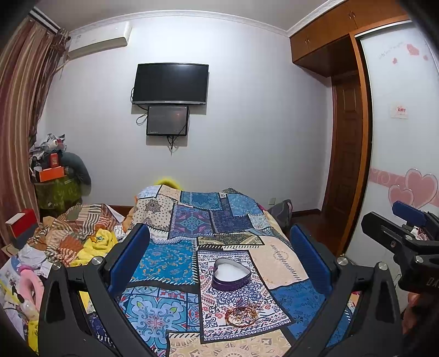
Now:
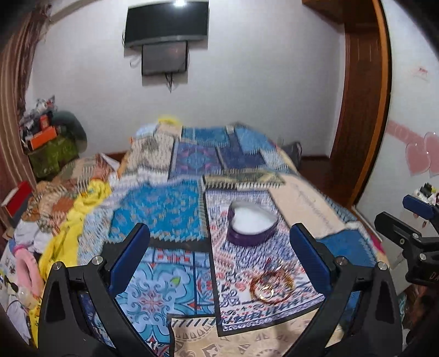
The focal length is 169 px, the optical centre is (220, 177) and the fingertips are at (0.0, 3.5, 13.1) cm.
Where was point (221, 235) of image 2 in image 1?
[208, 282]
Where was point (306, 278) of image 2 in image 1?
[267, 312]
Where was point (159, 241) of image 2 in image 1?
[162, 283]
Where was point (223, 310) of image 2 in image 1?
[206, 330]
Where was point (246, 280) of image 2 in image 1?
[223, 311]
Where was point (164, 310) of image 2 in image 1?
[164, 327]
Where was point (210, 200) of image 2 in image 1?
[201, 257]
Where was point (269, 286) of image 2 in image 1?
[239, 316]
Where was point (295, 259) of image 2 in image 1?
[261, 300]
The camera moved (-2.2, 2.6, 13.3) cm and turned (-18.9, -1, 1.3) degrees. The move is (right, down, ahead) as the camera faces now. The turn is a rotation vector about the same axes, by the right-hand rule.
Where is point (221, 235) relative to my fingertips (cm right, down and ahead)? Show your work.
In image 1: (208, 282)
Lens distortion: too large to triangulate
Depth by eye ≈ 30.4 cm
Right of the camera ≈ 0.3 cm
Down from the camera ≈ 11.0 cm
From the fingertips = (right, down, depth) - fingertips = (0.3, 11.0, 30.4) - (0.0, 3.5, 13.1) = (0.3, 7.5, 17.3) cm
Between the fingers? no
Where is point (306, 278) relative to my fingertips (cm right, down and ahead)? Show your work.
In image 1: (267, 312)
Lens distortion: too large to triangulate
Depth by eye ≈ 20.0 cm
Right of the camera ≈ 13.3 cm
Down from the camera ≈ 15.7 cm
From the fingertips = (right, down, depth) - fingertips = (13.3, 15.7, 20.0) - (0.0, 3.5, 13.1) = (13.3, 12.2, 6.9) cm
Between the fingers? no
